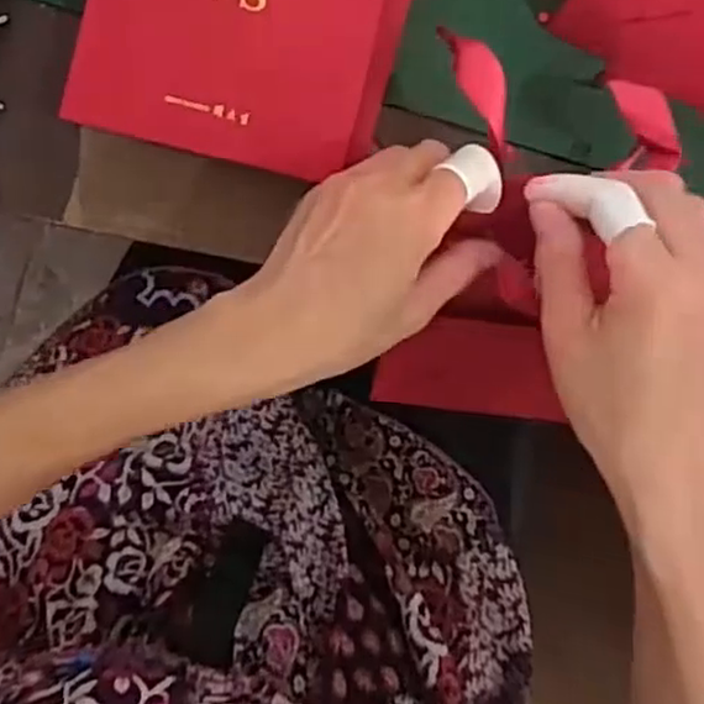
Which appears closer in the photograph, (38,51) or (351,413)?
(38,51)

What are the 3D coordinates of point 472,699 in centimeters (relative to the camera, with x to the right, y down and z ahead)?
(7.2, 20.9, 54.8)

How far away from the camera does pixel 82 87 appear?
0.381 m

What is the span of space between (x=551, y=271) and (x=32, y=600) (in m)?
0.338

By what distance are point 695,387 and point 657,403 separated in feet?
0.064

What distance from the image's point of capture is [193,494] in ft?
1.728

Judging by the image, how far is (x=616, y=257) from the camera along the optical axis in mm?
331

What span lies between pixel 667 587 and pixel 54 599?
315 millimetres

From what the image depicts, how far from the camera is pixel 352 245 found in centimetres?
33.6

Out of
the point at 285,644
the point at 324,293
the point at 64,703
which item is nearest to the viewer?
the point at 324,293

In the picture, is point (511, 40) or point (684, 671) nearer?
point (684, 671)

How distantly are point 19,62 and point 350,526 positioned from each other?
0.335 m

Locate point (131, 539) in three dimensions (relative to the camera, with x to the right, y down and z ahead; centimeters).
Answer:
(-13.1, 10.9, 50.1)

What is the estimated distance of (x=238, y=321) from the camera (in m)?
0.346

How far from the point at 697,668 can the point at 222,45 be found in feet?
1.143

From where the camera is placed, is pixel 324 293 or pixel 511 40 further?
pixel 511 40

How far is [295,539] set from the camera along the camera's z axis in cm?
51.9

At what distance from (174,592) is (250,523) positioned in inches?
2.48

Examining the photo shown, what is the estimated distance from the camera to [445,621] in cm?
54.1

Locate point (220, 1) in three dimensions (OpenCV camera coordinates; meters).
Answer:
(-0.064, -0.169, 0.383)

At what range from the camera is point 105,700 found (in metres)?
0.377

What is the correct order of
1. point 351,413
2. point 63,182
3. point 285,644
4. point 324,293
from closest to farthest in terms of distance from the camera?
1. point 324,293
2. point 63,182
3. point 285,644
4. point 351,413

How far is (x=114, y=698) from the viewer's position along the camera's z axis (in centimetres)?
37.9
